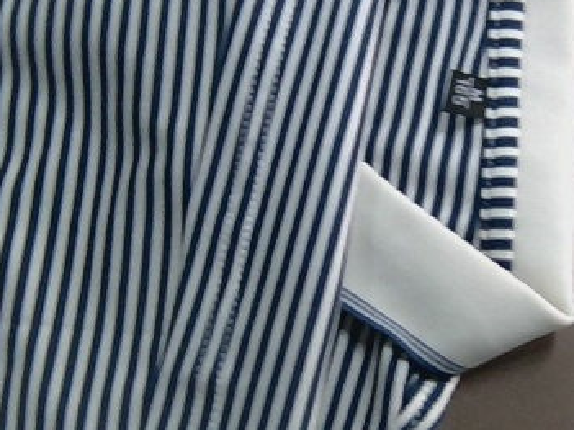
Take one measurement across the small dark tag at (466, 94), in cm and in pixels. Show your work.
Real size ≈ 1.4 cm
Endpoints: (462, 115), (472, 74)
Apparent size = √((472 - 462)² + (115 - 74)²) = 42 px
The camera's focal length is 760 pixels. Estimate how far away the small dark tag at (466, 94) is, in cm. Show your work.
Depth = focal length × real size / apparent size = 760 × 1.4 / 42 = 25.3 cm
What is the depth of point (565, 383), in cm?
23.9
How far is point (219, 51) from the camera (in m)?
0.243
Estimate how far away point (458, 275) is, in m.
0.232
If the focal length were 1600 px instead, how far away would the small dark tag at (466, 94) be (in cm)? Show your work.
Depth = focal length × real size / apparent size = 1600 × 1.4 / 42 = 53.3 cm
